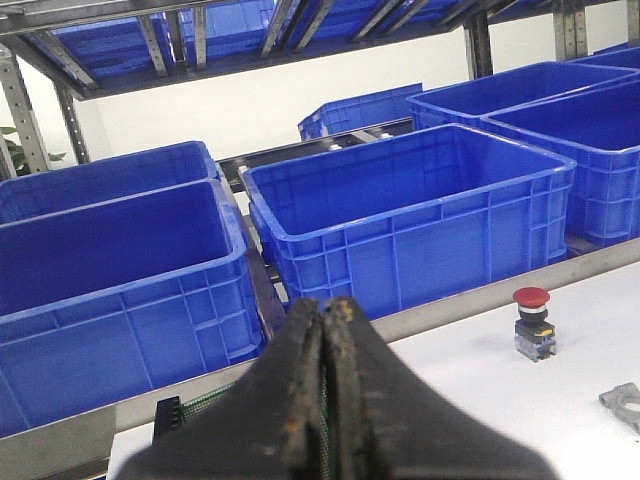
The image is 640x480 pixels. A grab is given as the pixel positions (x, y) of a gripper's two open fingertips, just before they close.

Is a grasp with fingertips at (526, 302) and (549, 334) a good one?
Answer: Yes

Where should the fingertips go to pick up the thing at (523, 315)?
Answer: [[505, 318], [562, 319]]

